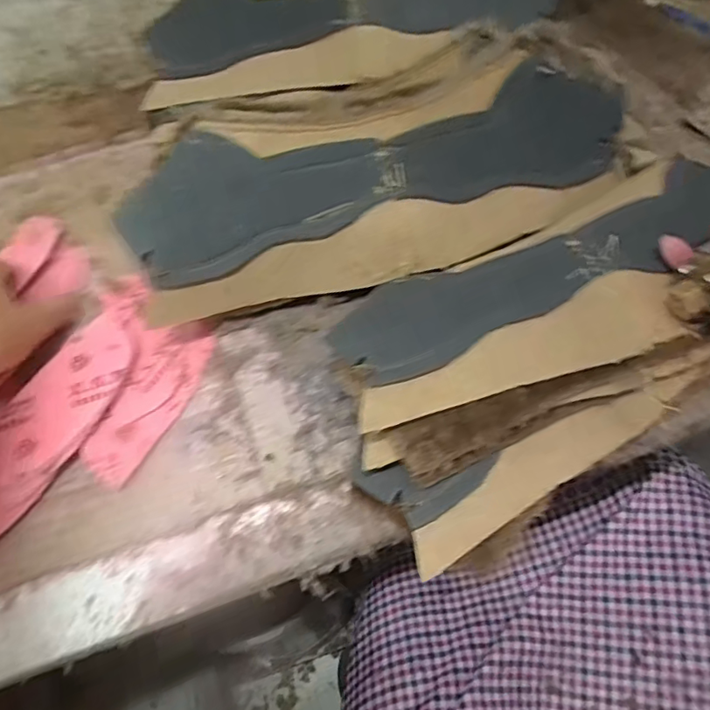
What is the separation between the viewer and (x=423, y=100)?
0.359m

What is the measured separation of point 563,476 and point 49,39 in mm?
530

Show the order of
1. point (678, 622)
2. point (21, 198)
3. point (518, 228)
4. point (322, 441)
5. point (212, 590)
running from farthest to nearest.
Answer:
point (21, 198)
point (678, 622)
point (518, 228)
point (322, 441)
point (212, 590)

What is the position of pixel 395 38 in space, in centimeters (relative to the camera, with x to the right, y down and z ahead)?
(3.2, -24.8, 42.9)

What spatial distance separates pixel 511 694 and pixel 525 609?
67 mm

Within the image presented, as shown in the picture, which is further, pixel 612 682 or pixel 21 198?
pixel 21 198

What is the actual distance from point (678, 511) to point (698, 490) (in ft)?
0.100

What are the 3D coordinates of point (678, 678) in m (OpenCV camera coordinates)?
(0.246, 0.245, 0.415)

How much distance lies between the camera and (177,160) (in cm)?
34.0

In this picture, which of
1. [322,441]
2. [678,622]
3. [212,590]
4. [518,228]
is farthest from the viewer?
[678,622]

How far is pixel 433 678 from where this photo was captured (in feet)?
1.492

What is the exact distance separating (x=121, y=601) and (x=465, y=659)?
0.296 metres

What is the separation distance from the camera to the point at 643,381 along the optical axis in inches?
12.84

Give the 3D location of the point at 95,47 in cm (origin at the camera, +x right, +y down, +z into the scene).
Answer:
(-22.7, -26.9, 48.0)

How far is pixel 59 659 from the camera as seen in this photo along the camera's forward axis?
11.68 inches

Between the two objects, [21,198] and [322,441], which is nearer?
[322,441]

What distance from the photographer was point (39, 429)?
34.7cm

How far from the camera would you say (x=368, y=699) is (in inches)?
18.09

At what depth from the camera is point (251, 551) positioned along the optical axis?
0.319m

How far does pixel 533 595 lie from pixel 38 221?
1.775 ft

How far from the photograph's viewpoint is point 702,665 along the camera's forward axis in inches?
16.18

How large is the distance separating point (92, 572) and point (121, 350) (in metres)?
0.145

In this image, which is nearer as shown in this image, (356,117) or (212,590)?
(212,590)
